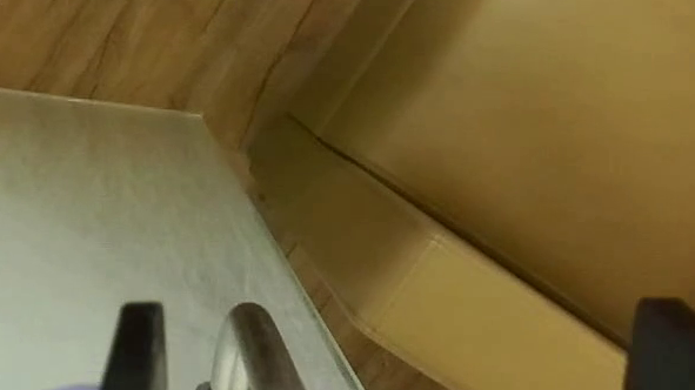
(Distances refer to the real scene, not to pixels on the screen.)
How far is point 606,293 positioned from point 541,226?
117 mm

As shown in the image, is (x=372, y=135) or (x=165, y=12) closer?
(x=372, y=135)

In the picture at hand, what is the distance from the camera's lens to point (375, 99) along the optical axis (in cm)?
96.1

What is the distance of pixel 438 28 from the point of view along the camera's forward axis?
930 millimetres

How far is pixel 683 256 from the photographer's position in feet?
3.298

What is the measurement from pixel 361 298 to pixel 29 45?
745 millimetres

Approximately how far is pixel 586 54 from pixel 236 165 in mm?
594

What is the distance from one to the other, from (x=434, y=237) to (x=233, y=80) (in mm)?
683

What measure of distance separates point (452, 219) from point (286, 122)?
1.217 feet

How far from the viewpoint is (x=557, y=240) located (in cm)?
95.7

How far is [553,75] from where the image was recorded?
912 millimetres

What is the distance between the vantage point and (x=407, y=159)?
895 mm

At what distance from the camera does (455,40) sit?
0.901 meters

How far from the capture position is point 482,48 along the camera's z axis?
2.928 feet

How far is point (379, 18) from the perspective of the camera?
112.1 cm

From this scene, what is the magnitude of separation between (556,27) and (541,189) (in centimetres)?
16.5

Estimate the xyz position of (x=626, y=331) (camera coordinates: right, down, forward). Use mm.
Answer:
(321, 162, 1045)

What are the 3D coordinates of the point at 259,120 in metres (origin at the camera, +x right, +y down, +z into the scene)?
(-0.138, -0.115, 1.334)

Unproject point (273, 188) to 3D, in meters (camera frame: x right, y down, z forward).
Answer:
(-0.095, -0.008, 1.092)
